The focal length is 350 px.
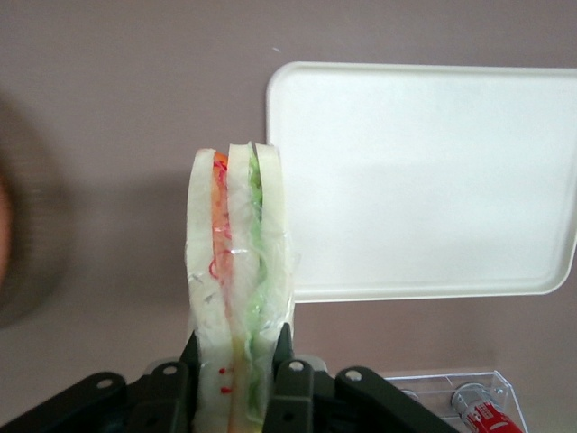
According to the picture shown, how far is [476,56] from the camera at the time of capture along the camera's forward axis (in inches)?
14.86

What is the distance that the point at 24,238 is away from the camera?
38.7cm

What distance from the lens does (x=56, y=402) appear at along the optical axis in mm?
98

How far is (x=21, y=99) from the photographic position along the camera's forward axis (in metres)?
0.354

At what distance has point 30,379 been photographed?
0.432 meters

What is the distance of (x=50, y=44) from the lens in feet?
1.131

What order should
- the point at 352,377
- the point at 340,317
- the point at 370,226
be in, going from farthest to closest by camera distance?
the point at 340,317 > the point at 370,226 > the point at 352,377

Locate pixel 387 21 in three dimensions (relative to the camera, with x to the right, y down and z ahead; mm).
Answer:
(100, -209, 363)

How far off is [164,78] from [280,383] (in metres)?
0.346

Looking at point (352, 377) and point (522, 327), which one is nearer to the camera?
point (352, 377)

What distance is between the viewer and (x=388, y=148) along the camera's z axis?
394mm

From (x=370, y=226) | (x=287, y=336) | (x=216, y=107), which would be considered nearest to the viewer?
(x=287, y=336)

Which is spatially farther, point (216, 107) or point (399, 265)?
point (399, 265)

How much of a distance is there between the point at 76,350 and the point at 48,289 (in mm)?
85

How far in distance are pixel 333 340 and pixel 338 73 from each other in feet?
1.056

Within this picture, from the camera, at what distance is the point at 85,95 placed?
1.175 feet

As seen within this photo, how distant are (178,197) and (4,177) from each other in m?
0.181

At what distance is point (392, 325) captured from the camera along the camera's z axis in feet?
1.484

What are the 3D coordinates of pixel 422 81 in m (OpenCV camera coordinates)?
(0.143, -0.152, 0.379)

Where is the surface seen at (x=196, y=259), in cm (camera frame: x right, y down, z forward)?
(-3.7, 1.5, 13.8)

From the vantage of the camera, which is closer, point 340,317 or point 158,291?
point 158,291

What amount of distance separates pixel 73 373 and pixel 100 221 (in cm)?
20.3

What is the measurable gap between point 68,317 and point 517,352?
58.3 cm
